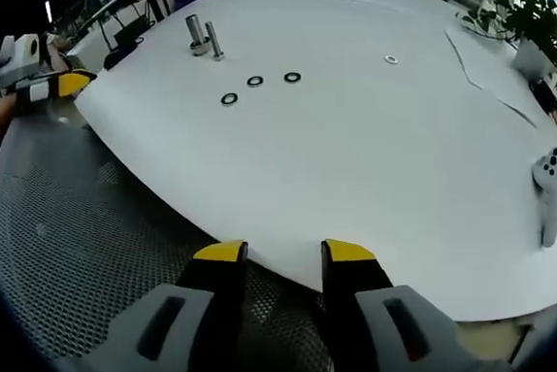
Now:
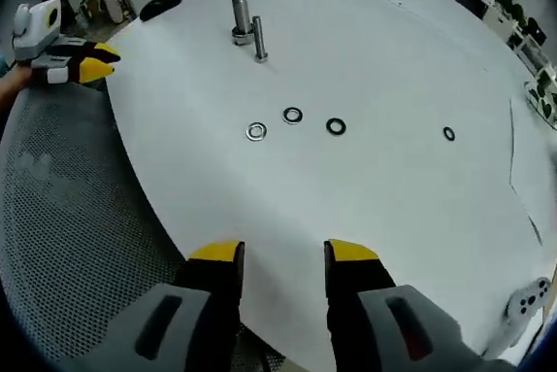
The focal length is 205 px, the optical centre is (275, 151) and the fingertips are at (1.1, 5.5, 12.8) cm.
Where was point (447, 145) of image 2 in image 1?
[394, 68]
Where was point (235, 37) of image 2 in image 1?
[194, 49]
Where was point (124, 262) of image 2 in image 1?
[123, 256]
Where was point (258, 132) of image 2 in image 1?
[230, 100]
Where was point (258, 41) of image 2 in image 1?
[214, 42]
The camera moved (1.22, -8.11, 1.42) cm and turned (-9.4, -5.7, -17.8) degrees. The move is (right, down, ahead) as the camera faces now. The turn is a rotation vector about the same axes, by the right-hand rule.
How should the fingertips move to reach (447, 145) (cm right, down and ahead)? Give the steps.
Match in image 1: (394, 68)
Lens distortion: too large to triangulate
Depth ≈ 17.5 cm
Right of the camera ≈ 20.0 cm
Down from the camera ≈ -0.7 cm
From the fingertips = (right, down, depth) - fingertips = (20.0, -0.7, 17.5) - (1.1, 5.5, 12.8) = (18.9, -6.2, 4.7) cm
If I closed now, would that point be between the fingertips? no
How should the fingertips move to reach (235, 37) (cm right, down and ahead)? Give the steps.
Match in image 1: (194, 49)
Lens distortion: too large to triangulate
Depth ≈ 24.0 cm
Right of the camera ≈ -5.4 cm
Down from the camera ≈ -15.2 cm
From the fingertips = (right, down, depth) - fingertips = (-5.4, -15.2, 24.0) - (1.1, 5.5, 12.8) = (-6.5, -20.7, 11.2) cm
If I closed now, would that point be between the fingertips? no
